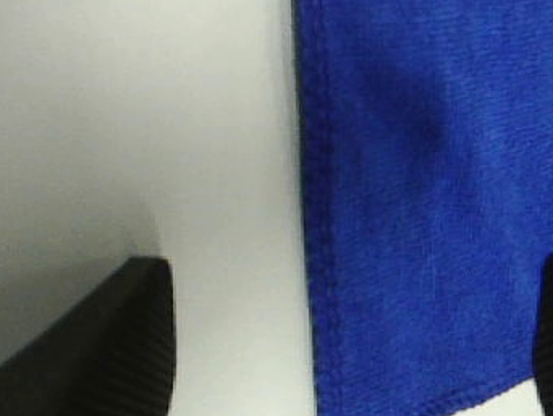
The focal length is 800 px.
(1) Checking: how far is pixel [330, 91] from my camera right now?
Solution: 13.4 centimeters
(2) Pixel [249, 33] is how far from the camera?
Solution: 12.6 centimeters
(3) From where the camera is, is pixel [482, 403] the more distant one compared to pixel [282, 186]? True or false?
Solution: true
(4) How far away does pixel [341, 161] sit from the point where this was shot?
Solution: 14.0 centimeters
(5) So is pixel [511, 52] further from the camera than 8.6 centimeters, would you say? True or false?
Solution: true
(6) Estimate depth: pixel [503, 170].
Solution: 16.3 centimeters
